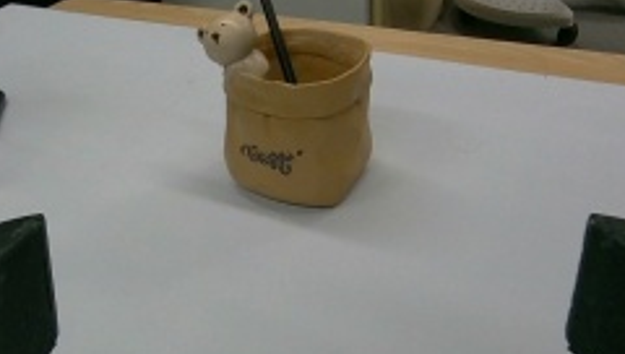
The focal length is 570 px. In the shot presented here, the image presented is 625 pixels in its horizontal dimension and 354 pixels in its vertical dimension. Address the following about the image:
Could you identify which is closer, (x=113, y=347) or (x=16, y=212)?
(x=113, y=347)

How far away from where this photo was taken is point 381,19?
5.259 feet

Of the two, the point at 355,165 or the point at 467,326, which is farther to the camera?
the point at 355,165

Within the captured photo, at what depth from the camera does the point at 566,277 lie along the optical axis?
265mm

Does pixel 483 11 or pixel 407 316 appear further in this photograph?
pixel 483 11

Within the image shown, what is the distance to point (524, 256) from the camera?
0.277 m

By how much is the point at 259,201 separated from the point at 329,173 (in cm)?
4.9

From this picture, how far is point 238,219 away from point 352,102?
0.294ft

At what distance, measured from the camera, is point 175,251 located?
293mm

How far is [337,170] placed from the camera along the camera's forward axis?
302 mm

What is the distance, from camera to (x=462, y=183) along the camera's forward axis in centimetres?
32.6

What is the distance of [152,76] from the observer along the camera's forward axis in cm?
47.0

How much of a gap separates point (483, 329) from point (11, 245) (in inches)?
8.33

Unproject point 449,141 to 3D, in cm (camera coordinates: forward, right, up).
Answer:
(36.1, 8.4, 2.1)

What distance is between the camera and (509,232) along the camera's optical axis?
291 millimetres

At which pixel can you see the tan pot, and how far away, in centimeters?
(298, 123), 28.2 centimeters

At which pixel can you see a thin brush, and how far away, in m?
(269, 6), 0.320 m

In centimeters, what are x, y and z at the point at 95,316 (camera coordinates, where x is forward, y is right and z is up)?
(25.9, -10.4, -6.6)

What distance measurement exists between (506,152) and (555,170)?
3.0cm
